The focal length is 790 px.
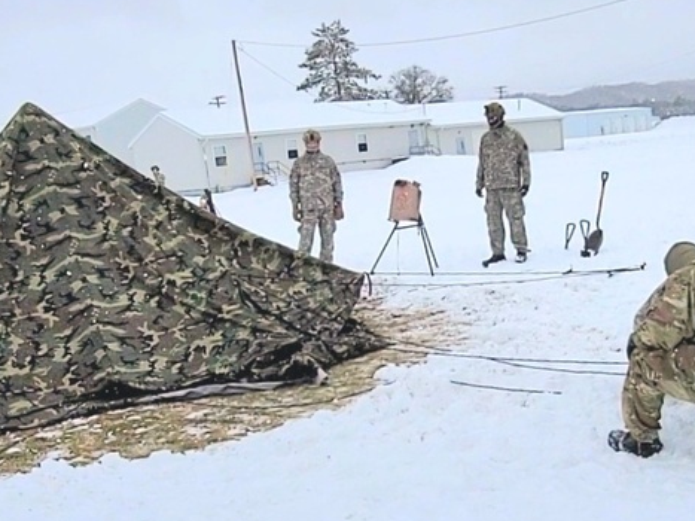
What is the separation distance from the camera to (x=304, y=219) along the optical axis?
28.6 ft

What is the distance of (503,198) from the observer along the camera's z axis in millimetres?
8553

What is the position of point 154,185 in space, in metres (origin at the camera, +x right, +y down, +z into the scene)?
(-1.28, -0.50, 5.49)

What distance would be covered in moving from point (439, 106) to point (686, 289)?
3920 centimetres

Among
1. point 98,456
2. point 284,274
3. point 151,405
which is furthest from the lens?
point 284,274

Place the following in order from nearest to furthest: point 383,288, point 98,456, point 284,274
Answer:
1. point 98,456
2. point 284,274
3. point 383,288

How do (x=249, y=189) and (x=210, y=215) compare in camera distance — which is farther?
(x=249, y=189)

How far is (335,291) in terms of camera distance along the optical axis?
607 centimetres

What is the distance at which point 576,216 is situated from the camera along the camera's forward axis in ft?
39.4

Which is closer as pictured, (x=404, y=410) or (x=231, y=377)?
(x=404, y=410)

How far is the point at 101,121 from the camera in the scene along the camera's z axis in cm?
3942

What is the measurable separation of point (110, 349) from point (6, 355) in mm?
582

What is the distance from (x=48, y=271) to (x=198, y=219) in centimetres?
103

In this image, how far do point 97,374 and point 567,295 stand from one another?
3.85 metres

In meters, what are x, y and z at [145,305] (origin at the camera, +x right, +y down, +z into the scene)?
(-1.31, 0.30, 5.31)

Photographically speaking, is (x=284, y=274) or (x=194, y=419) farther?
(x=284, y=274)

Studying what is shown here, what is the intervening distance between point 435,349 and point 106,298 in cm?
225

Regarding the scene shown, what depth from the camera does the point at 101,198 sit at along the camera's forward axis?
5412 mm

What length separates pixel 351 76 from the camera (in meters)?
51.6

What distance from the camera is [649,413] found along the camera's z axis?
10.8 feet

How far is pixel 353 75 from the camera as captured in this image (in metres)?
51.6

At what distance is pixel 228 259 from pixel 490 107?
363cm

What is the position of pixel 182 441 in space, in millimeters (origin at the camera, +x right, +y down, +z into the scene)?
(-881, 975, 4326)
